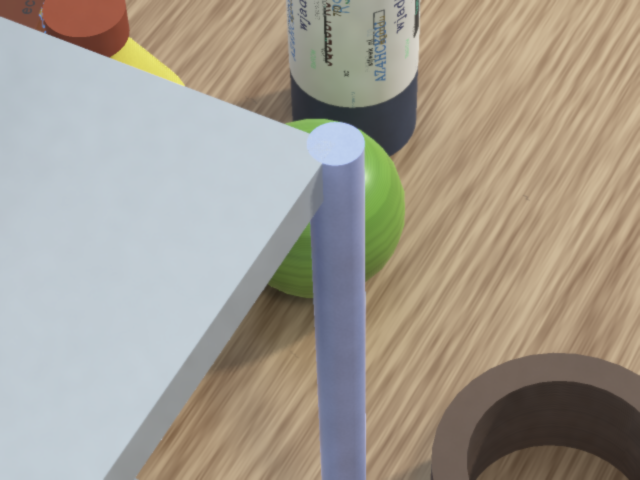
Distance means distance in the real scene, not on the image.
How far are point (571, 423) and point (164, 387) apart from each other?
31.6cm

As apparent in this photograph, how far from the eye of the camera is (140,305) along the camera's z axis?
1.410ft

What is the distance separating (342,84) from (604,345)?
0.164 m

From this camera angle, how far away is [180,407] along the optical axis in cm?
42.8

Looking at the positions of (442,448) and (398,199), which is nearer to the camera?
(442,448)

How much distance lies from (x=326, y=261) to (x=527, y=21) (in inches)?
15.97

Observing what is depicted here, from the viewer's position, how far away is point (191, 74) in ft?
2.782

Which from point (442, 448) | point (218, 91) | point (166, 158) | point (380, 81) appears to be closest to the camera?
point (166, 158)

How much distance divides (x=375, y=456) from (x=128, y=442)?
1.031 ft

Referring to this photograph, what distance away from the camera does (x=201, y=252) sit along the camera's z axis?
1.443ft

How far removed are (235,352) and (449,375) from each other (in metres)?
0.093

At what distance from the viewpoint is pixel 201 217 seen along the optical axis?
1.467 ft

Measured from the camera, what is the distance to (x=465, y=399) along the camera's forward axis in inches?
26.29

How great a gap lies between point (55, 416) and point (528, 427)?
0.325 metres

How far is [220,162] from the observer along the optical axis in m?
0.459

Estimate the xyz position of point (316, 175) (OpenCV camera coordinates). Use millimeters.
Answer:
(-1, -17, 457)

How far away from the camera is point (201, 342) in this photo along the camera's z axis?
16.71 inches

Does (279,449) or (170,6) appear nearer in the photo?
(279,449)

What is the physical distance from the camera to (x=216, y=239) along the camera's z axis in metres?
0.442

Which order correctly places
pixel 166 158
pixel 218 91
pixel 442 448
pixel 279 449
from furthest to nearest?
pixel 218 91
pixel 279 449
pixel 442 448
pixel 166 158

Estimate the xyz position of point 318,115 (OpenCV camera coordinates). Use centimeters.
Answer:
(-0.1, -5.7, 78.9)

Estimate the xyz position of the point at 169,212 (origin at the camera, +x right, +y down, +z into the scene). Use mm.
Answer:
(-39, -7, 448)
